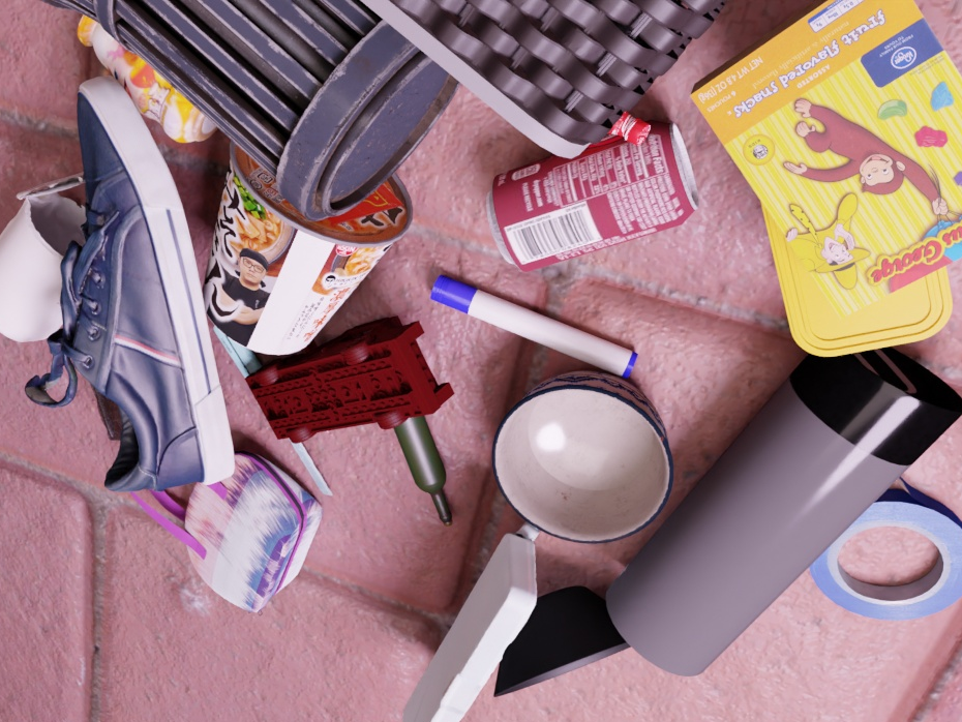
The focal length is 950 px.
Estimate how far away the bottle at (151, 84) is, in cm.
63.9
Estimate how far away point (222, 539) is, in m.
0.755
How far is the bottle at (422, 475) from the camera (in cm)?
71.0
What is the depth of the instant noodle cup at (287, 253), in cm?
63.3
